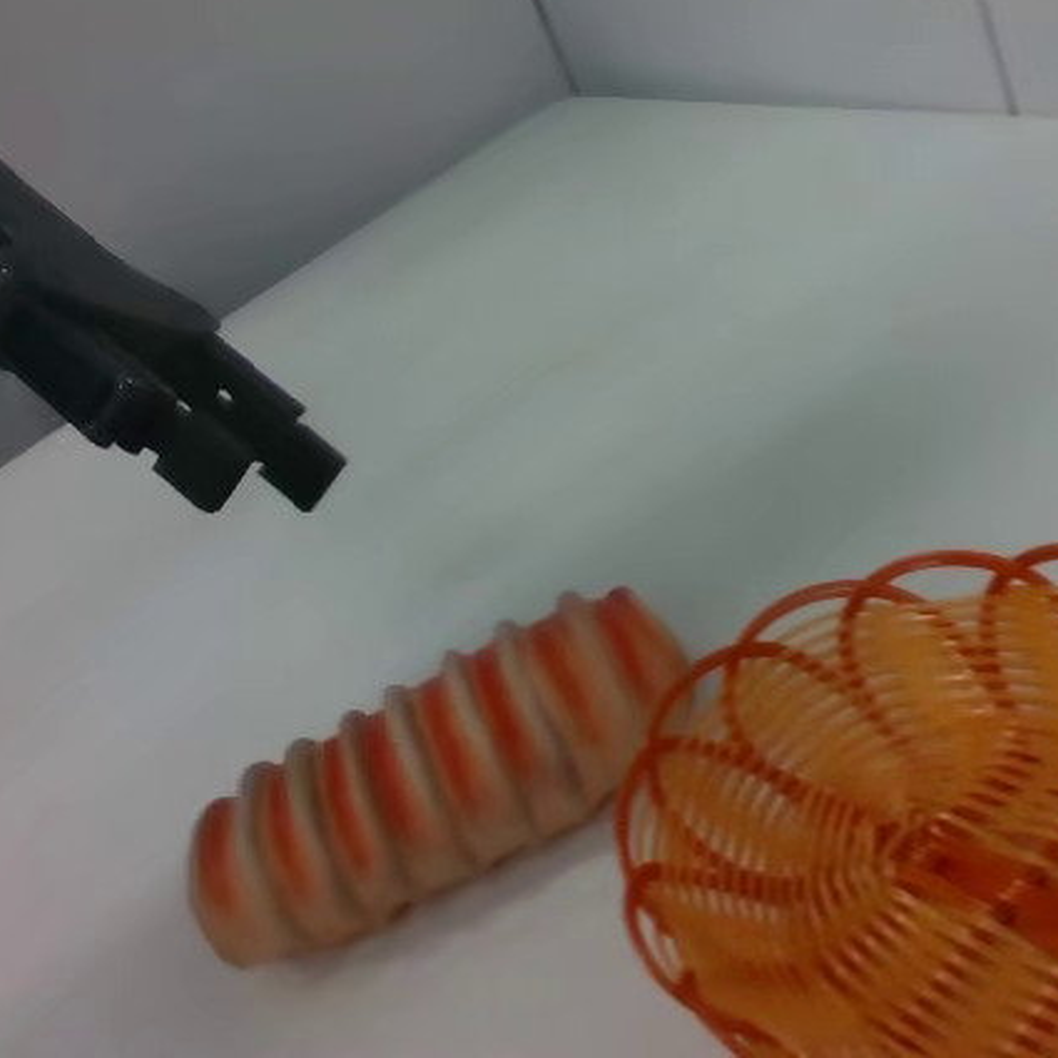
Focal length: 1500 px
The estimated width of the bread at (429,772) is 5.6 cm.
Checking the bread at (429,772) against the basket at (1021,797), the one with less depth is the basket.
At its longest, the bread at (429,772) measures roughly 14.2 cm.
